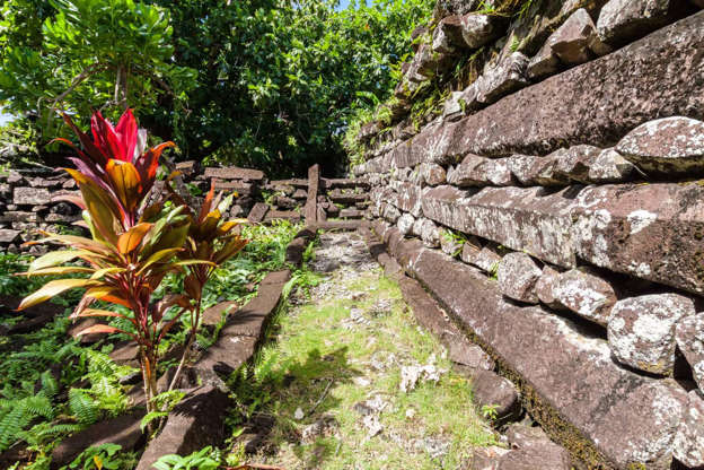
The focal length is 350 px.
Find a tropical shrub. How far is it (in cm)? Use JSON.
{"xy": [132, 243], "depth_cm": 155.9}
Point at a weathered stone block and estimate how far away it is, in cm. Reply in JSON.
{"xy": [564, 372], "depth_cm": 160.5}
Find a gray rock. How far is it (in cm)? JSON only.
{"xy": [648, 330], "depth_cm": 134.1}
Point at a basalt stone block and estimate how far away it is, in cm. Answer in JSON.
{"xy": [509, 218], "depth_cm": 209.2}
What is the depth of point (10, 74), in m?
3.116
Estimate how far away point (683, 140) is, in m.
1.271
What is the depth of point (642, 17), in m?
1.431
